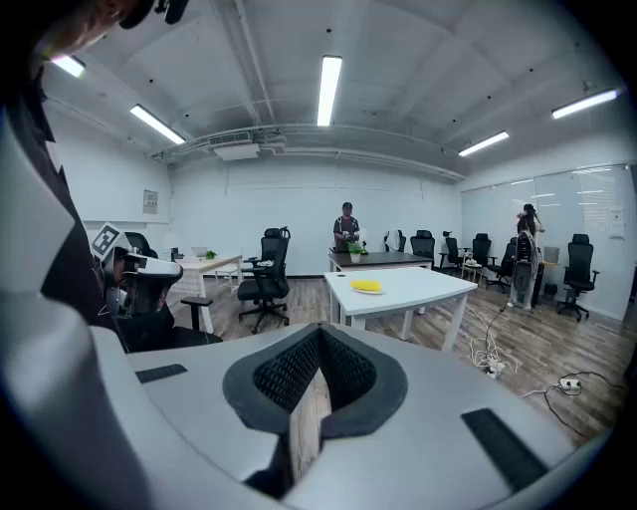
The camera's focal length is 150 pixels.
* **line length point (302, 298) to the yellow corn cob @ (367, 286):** 6.1 feet
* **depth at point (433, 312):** 5.7 feet
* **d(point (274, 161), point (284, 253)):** 9.4 feet
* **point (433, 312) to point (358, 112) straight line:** 13.5 feet
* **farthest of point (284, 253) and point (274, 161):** Point (274, 161)
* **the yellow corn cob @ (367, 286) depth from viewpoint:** 2.5 feet
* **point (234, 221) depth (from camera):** 10.9 feet
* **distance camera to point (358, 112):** 8.6 feet
